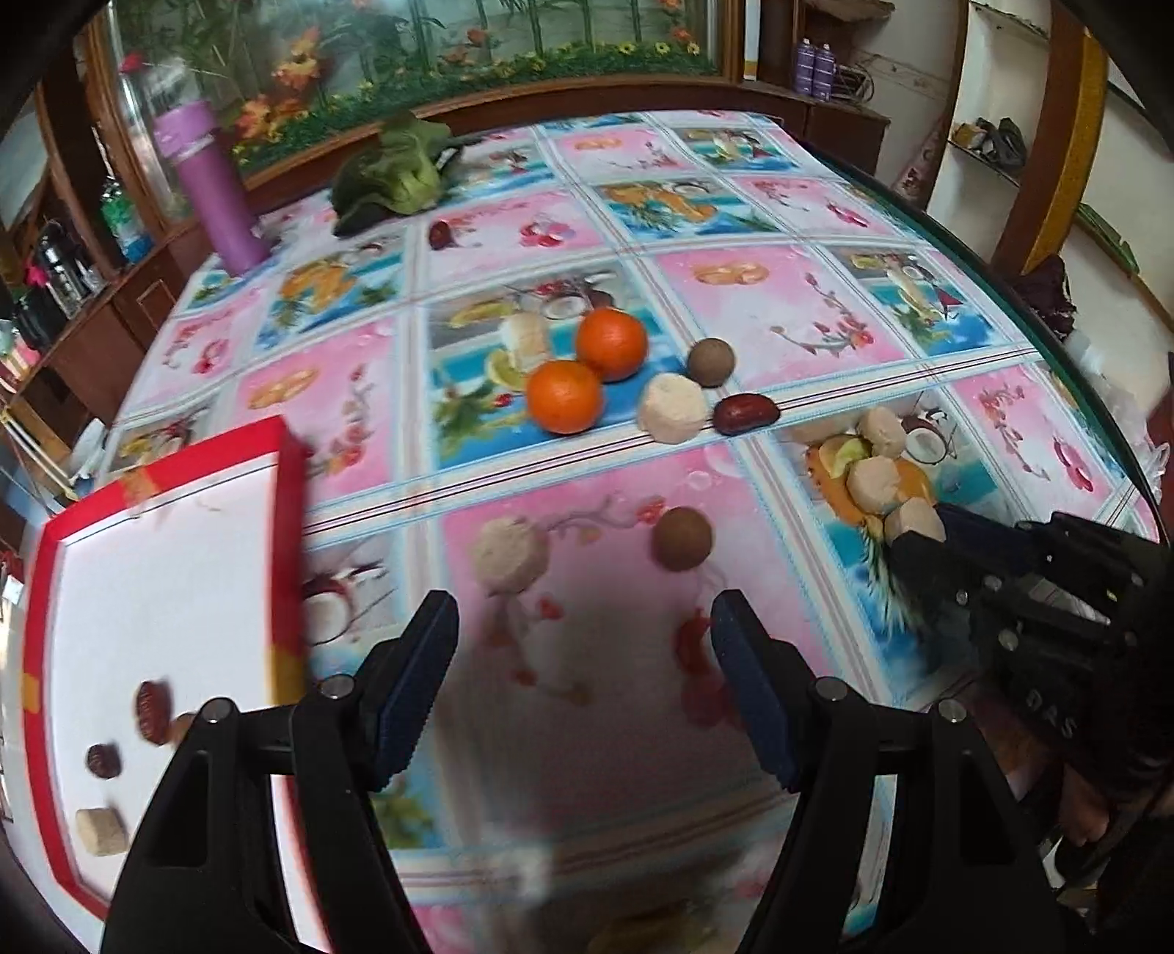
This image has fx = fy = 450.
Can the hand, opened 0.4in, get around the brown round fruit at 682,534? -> No.
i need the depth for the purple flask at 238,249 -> The camera is 12.8in from the purple flask at 238,249.
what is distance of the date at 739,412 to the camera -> Roughly 7.1in.
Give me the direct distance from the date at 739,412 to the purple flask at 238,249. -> About 19.8in.
